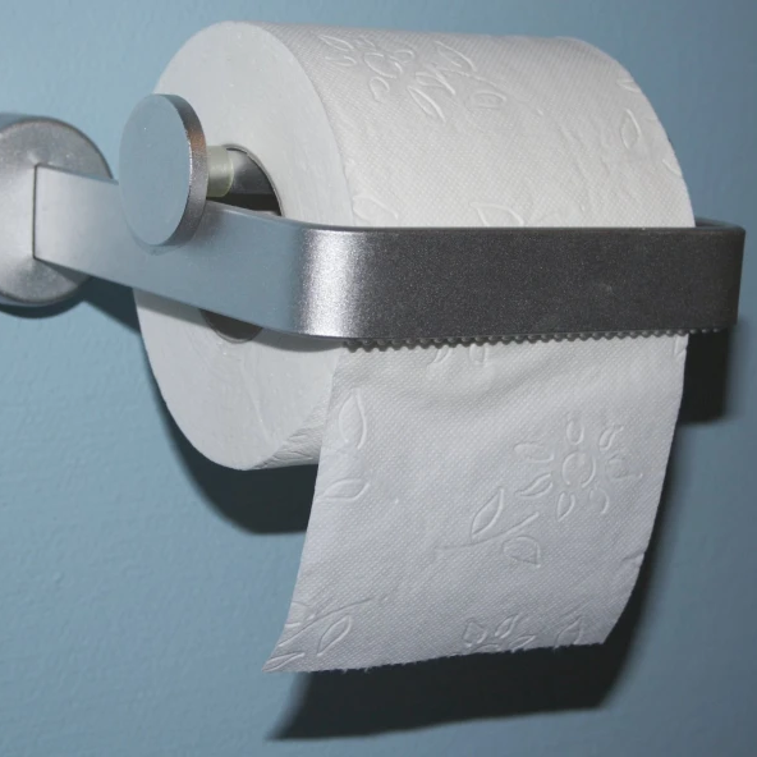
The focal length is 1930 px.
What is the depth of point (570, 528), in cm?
51.9
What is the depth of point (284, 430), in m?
0.480
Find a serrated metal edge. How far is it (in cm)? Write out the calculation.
Location: (517, 339)
Edge pixels: (345, 344), (721, 329)
Size in pixels = √((721 − 345)² + (344 − 329)²) = 376 px
Actual size ≈ 9.0 cm
Distance = focal length × actual size / size in pixels = 1930 × 9.0 / 376 = 46.2 cm
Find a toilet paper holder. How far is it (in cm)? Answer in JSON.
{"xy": [293, 267], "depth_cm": 44.0}
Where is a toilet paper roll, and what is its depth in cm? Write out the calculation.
Location: (439, 427)
Edge pixels: (398, 33), (475, 647)
Size in pixels = √((475 − 398)² + (647 − 33)²) = 619 px
Actual size ≈ 15.9 cm
Distance = focal length × actual size / size in pixels = 1930 × 15.9 / 619 = 49.6 cm
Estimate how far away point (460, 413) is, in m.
0.489
